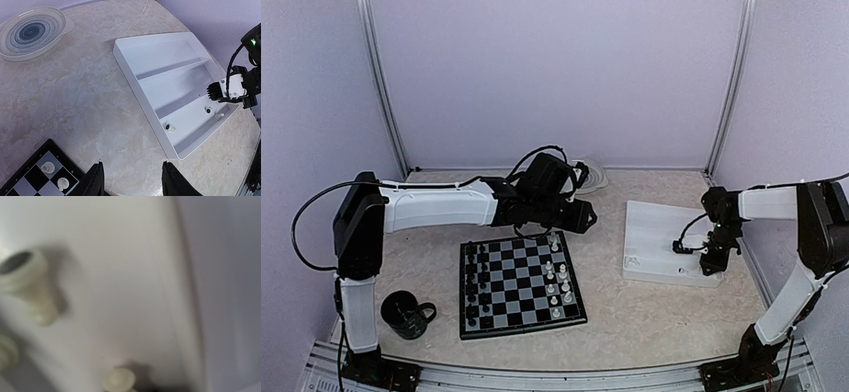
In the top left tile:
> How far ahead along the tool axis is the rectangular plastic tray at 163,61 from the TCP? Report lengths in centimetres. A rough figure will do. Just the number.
29
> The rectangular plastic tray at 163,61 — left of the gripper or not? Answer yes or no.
No.
